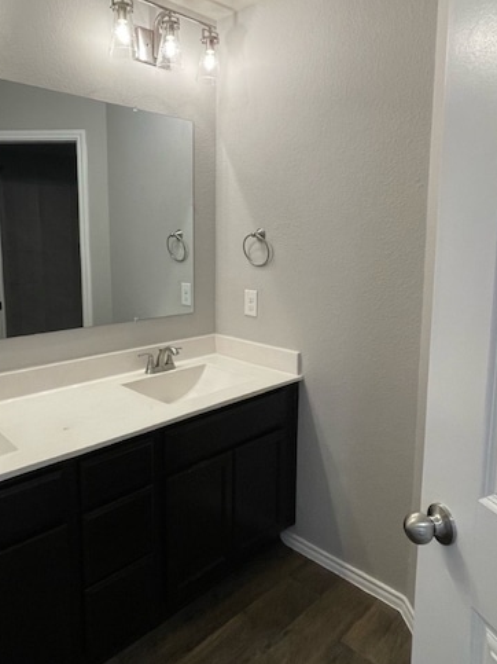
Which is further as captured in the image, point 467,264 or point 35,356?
point 35,356

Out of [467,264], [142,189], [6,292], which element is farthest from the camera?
[142,189]

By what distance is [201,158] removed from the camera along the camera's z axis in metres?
2.20

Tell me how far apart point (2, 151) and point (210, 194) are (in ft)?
3.13

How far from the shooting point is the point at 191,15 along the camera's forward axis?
6.63 ft

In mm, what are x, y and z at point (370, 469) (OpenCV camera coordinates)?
(467, 526, 1964)

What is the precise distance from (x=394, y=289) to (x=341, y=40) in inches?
37.5

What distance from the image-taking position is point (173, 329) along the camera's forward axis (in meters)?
2.25

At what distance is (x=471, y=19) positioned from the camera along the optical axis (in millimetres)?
682

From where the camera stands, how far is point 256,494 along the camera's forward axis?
202cm

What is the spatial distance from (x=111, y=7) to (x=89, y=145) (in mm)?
526

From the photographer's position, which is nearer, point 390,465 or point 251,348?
point 390,465

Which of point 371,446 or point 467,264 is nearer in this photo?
point 467,264

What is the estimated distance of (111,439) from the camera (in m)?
1.44

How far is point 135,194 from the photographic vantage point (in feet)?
6.60

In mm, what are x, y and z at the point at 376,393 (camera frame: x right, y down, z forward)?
(481, 224, 1888)

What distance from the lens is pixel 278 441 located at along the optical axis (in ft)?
6.81

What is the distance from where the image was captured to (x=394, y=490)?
1905mm

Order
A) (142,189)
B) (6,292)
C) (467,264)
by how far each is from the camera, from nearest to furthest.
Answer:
(467,264) → (6,292) → (142,189)

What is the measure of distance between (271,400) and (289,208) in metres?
0.81

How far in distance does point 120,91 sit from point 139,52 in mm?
169

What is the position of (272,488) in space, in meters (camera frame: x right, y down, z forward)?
(0.09, 0.65, 2.10)

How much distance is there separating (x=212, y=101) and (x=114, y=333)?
3.86ft
